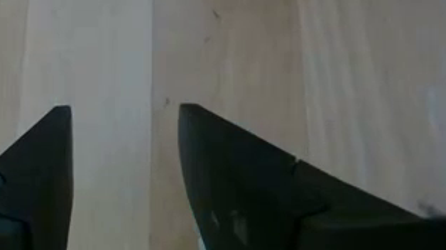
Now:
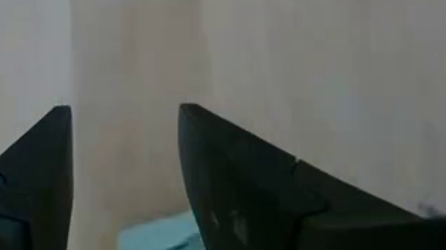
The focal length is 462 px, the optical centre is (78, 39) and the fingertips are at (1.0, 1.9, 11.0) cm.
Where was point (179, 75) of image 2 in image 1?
[265, 73]
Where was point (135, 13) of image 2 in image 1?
[222, 5]
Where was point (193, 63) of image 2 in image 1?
[283, 60]
